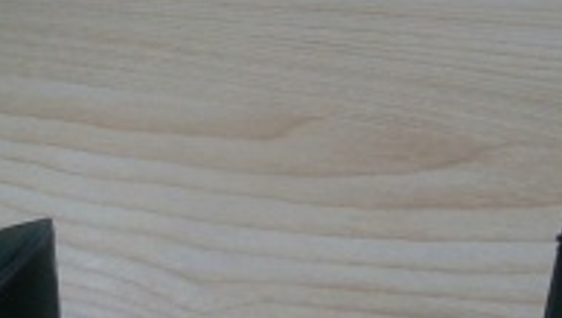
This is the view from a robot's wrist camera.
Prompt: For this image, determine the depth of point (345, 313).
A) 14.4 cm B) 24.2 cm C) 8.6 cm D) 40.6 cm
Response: A)

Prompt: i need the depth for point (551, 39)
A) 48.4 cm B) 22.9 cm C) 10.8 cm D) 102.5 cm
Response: B)

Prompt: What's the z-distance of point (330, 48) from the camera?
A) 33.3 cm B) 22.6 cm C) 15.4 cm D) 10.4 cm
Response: B)

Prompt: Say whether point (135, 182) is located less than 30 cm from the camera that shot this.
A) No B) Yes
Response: B)

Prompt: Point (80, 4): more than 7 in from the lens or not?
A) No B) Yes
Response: B)

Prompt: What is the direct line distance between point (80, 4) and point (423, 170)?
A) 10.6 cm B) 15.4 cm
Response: B)

